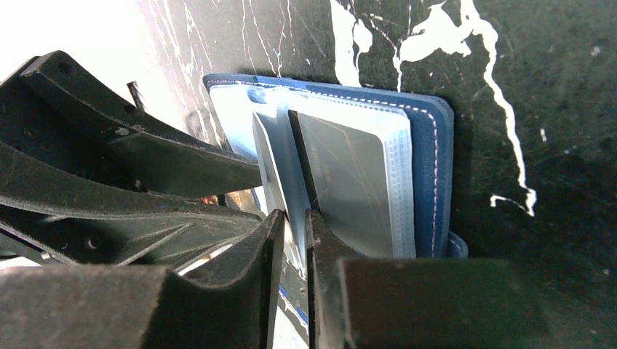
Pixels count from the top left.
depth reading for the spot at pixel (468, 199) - 8.6 cm
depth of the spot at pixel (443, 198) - 8.7 cm
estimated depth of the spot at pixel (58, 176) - 12.6 cm
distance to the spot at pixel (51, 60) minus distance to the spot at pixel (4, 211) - 2.5 cm
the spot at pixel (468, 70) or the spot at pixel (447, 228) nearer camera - the spot at pixel (468, 70)
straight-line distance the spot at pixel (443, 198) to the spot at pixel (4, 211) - 15.5 cm
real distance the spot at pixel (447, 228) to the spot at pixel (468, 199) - 1.2 cm
